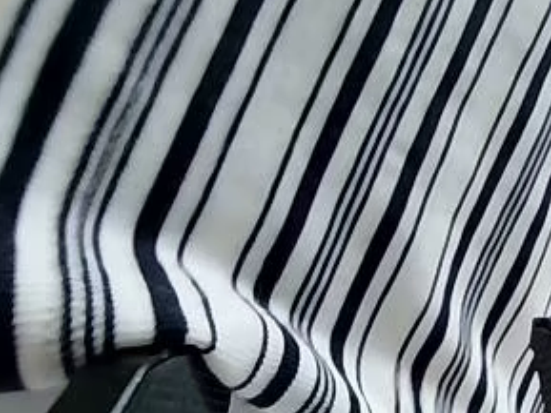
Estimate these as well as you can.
Point (336, 189) is how far from point (84, 360)? Use cm. Format: JSON
Answer: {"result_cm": 4.7}
Point (336, 189) is how far from the camera? Use cm. Format: JSON
Answer: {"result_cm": 10.0}
What's the z-distance of point (69, 35) from the camera? Use cm. Format: JSON
Answer: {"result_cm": 8.1}
Camera-wise, point (407, 39) or point (84, 360), which is closer? Format: JSON
Answer: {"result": "point (84, 360)"}
Tell me how far into the scene point (14, 96) sits, measured from the camera. Use cm. Format: JSON
Answer: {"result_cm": 7.9}
Find the distance between point (311, 120) and the camera. Use cm. Format: JSON
Answer: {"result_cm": 9.7}
What's the range from the camera to point (199, 202)? Use cm. Format: JSON
Answer: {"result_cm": 8.9}
